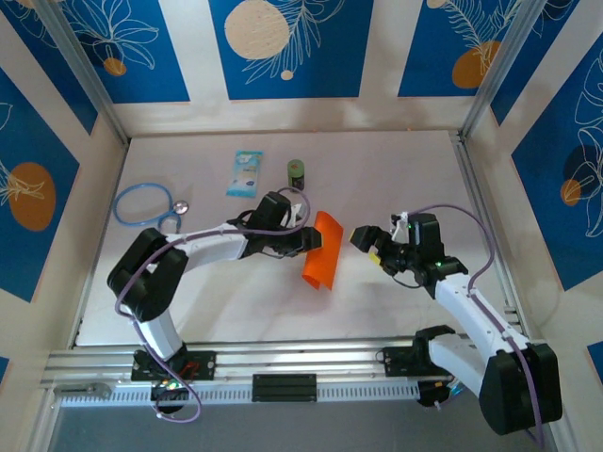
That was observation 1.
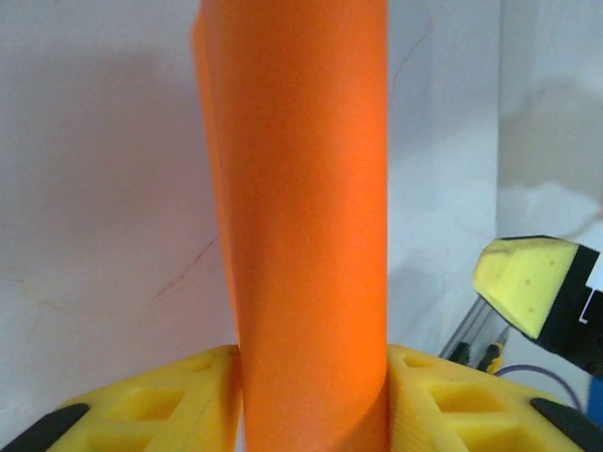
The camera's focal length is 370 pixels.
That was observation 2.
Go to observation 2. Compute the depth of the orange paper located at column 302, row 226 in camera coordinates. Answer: 2.5 inches
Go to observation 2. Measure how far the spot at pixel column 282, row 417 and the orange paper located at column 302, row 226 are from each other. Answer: 1.5 inches
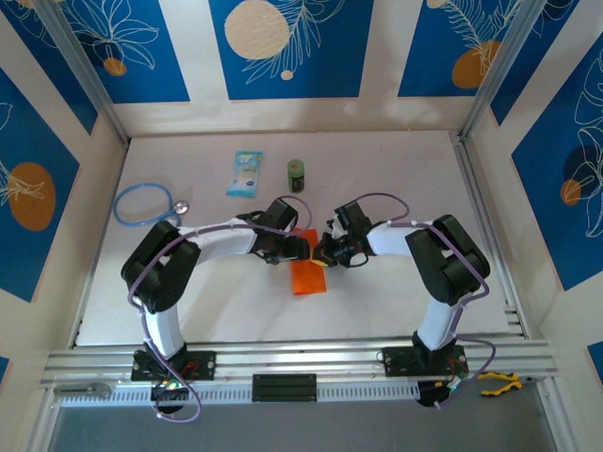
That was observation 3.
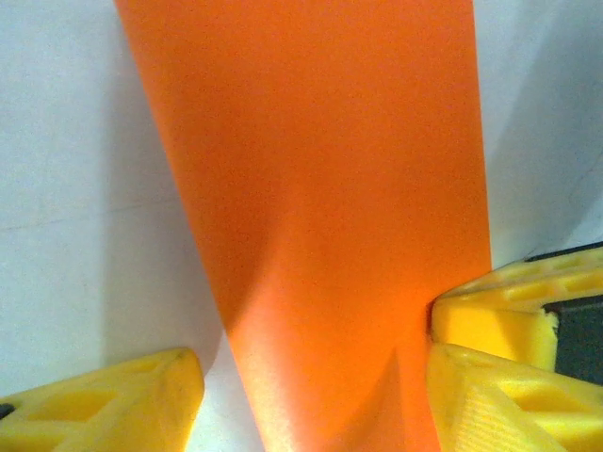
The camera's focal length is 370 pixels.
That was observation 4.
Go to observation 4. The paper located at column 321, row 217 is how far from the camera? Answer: 3.8 inches
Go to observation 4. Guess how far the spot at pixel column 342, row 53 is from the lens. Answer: 3.5 inches
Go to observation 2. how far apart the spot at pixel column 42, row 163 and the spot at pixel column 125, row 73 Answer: 1.6 inches
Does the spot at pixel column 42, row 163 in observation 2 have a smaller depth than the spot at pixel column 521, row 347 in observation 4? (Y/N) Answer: N
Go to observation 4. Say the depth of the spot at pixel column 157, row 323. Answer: 3.5 inches
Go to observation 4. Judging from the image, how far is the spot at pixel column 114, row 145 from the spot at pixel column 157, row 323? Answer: 1.6 inches
